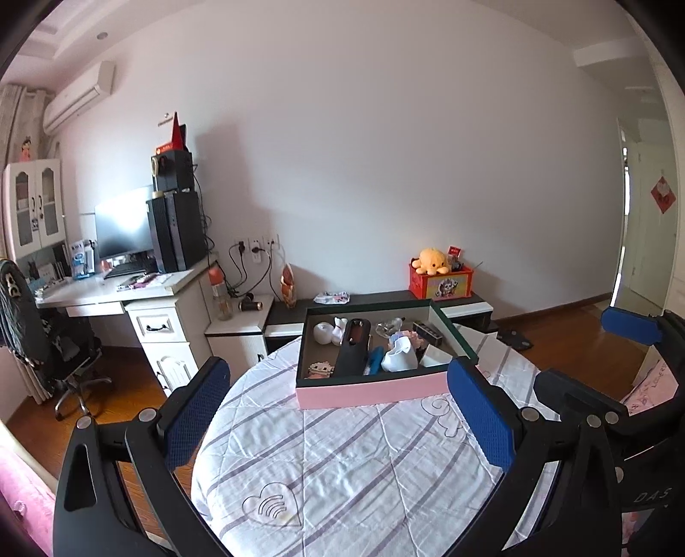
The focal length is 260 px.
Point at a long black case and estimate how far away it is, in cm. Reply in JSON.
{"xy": [352, 349], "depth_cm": 42.1}
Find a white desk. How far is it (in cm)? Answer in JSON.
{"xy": [129, 296], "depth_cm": 88.3}
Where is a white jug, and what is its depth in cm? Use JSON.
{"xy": [399, 359], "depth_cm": 38.7}
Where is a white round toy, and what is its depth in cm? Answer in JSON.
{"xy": [324, 331], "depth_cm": 49.8}
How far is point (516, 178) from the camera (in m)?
1.36
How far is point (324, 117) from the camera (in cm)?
121.5
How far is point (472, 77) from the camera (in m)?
1.14
